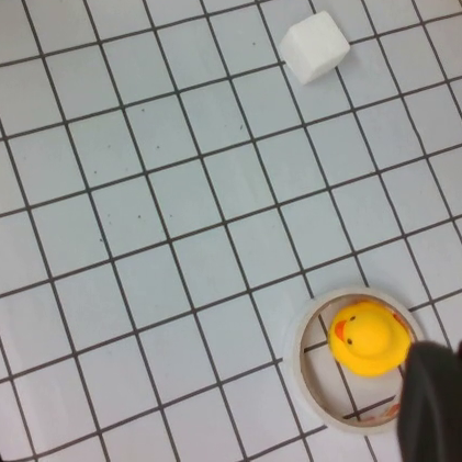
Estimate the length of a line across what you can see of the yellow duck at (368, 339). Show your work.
Actual size ≈ 4.9 cm
Edge pixels: (348, 370), (389, 308)
Apparent size = sqrt((389 - 348)^2 + (370 - 308)^2) = 74 px
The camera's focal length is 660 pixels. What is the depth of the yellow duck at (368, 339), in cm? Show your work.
Distance from the camera = focal length * actual size / apparent size = 660 * 4.9 / 74 = 43.7 cm
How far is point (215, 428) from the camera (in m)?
0.42
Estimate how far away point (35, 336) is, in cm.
41.0
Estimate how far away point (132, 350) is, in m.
0.42
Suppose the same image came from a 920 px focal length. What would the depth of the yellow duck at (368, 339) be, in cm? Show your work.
Distance from the camera = focal length * actual size / apparent size = 920 * 4.9 / 74 = 60.9 cm
